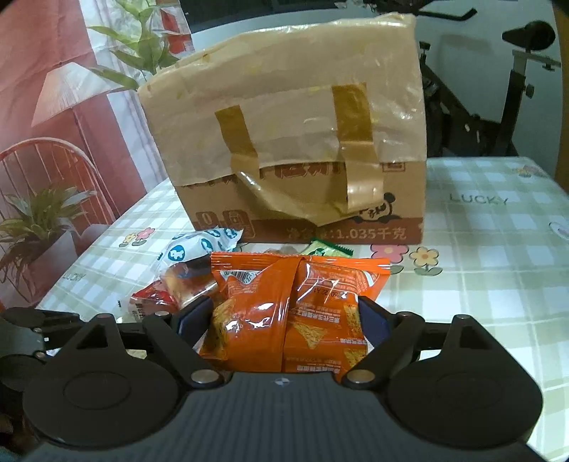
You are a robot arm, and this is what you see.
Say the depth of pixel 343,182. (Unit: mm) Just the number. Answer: 237
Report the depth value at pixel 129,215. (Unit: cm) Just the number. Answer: 55
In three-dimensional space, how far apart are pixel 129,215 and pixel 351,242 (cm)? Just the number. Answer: 51
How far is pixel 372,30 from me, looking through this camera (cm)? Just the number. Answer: 14
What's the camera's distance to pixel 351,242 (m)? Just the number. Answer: 0.28
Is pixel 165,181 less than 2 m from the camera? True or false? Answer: True
